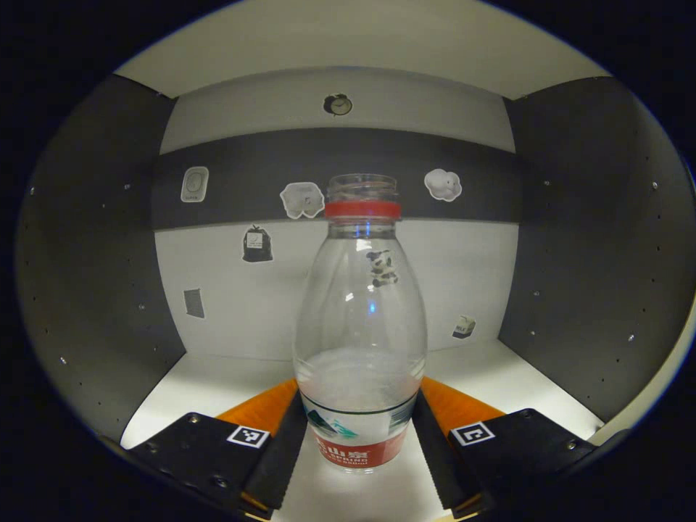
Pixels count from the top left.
From where the picture was taken, the grey-and-white cabinet at pixel column 549, row 239 is about twenty centimetres away.
In this image, the depth of pixel column 504, row 187 is roughly twenty-four centimetres.
Looking through the camera, pixel column 522, row 402 is about fifteen centimetres away.
Pixel column 547, row 291 is at a depth of twenty-one centimetres.
